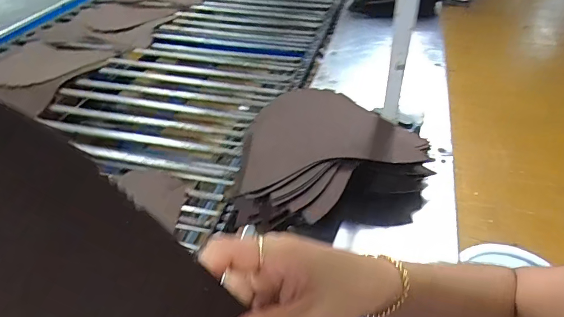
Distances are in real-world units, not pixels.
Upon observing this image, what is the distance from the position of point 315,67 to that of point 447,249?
605 millimetres

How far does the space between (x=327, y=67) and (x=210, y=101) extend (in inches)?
11.27

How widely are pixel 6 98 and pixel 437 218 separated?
93.6 centimetres

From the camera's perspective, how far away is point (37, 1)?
4.432 feet

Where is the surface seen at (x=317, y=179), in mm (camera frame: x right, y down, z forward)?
(49, 29, 556)

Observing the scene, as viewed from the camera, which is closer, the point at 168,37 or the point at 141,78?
the point at 141,78

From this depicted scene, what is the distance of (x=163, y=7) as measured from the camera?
4.382ft

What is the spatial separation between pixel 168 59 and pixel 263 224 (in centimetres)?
65.8

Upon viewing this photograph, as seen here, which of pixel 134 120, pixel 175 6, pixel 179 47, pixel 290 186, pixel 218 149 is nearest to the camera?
pixel 290 186

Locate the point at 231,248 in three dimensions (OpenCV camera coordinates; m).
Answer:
(-0.026, 0.047, 0.213)

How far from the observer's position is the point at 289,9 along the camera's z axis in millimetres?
1245

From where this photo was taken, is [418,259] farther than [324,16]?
No

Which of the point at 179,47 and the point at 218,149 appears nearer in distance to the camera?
the point at 218,149

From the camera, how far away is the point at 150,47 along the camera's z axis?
1.097 m

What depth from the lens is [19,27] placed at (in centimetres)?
124.8

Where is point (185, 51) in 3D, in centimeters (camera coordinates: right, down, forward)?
(-25.5, -28.5, 109.6)

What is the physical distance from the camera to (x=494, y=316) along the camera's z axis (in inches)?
12.82

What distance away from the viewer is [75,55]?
109.7cm

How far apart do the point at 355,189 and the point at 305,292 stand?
0.352 m

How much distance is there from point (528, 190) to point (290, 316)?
5.504 ft

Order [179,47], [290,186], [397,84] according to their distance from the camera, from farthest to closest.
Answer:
[179,47] → [397,84] → [290,186]

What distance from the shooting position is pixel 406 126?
718 millimetres

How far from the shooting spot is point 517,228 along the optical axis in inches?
59.87
